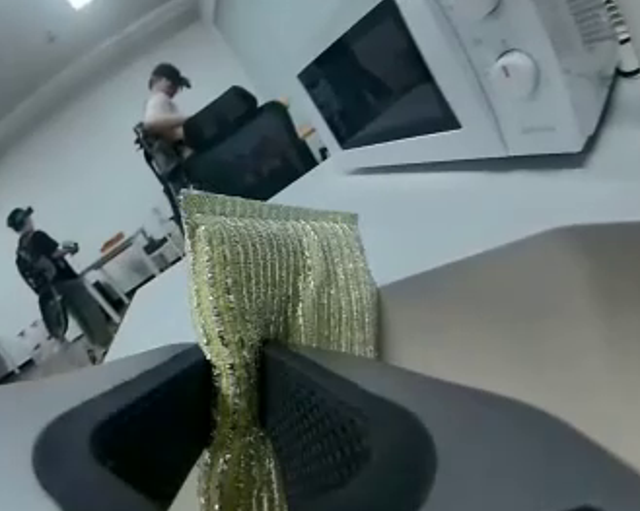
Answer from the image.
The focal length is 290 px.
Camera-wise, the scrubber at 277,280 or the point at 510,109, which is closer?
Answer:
Of the scrubber at 277,280 and the point at 510,109, nearest the camera position is the scrubber at 277,280.
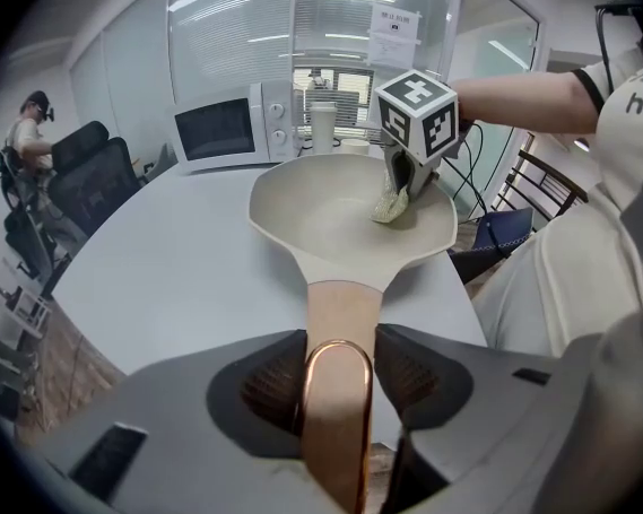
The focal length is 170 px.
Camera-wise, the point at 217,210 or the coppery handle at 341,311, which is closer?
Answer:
Of the point at 217,210 and the coppery handle at 341,311, nearest the camera position is the coppery handle at 341,311.
